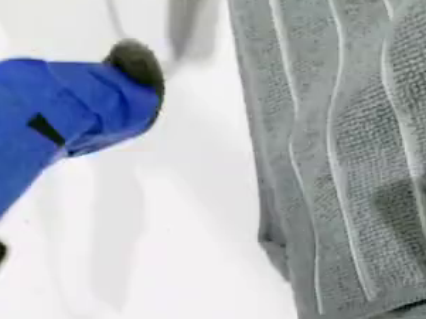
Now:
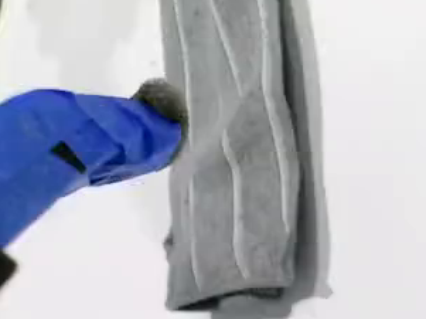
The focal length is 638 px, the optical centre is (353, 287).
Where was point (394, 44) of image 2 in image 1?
out of view
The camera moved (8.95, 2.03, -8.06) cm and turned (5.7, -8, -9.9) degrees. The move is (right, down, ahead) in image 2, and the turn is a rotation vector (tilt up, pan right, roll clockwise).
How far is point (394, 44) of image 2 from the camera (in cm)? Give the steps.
Match in image 1: out of view, so can't triangulate
Estimated depth ≈ 22.9 cm
